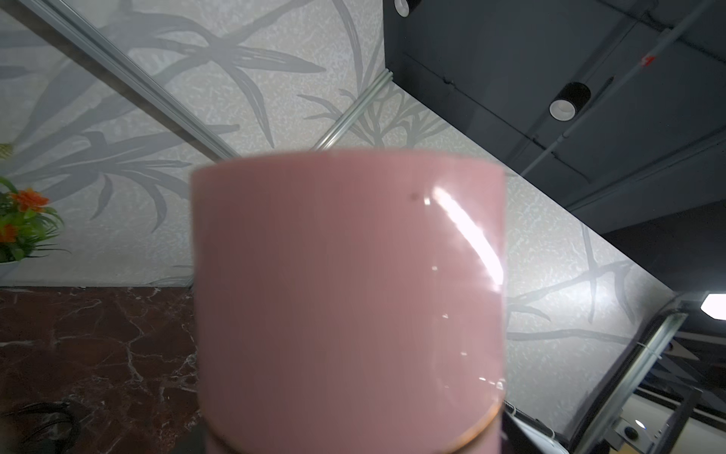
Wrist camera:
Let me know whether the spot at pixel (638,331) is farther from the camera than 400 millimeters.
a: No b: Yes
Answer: b
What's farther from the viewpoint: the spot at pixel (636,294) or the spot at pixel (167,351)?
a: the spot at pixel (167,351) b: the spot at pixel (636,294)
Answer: b
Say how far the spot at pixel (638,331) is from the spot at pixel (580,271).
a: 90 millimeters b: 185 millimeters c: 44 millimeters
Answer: b
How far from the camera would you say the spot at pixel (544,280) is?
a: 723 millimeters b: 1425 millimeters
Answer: a
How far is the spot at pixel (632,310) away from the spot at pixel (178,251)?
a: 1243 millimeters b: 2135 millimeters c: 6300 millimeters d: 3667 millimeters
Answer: a
